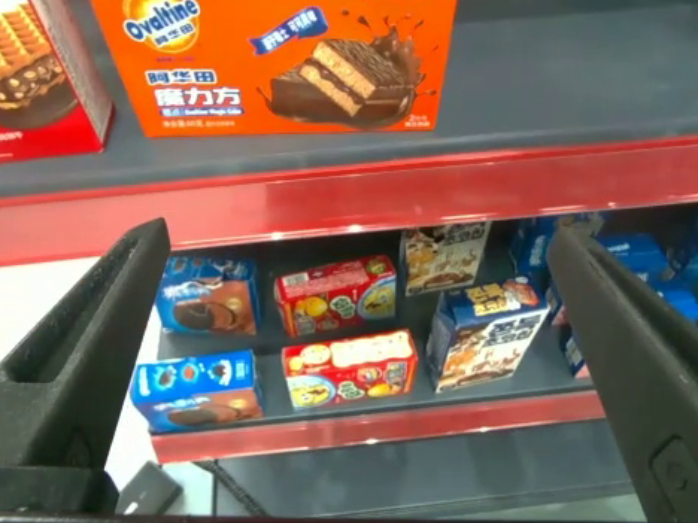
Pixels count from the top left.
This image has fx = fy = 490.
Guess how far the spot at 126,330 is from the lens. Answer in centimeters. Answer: Somewhere near 9.8 cm.
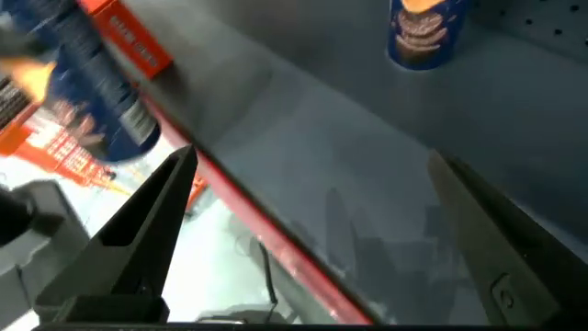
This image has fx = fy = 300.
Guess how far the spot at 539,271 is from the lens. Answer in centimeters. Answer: Somewhere near 6.9 cm.
